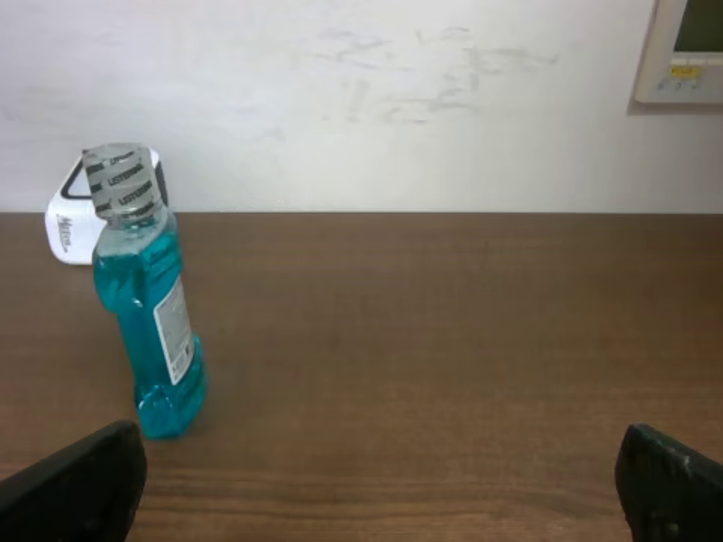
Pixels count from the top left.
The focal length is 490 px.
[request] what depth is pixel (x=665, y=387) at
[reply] Close to 35 centimeters.
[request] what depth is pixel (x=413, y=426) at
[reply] Close to 32 centimeters.
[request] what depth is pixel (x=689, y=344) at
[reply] Close to 39 centimeters.
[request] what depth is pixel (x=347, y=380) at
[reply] Close to 36 centimeters.
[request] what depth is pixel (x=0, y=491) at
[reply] Close to 7 centimeters.
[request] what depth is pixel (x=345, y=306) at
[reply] Close to 44 centimeters.
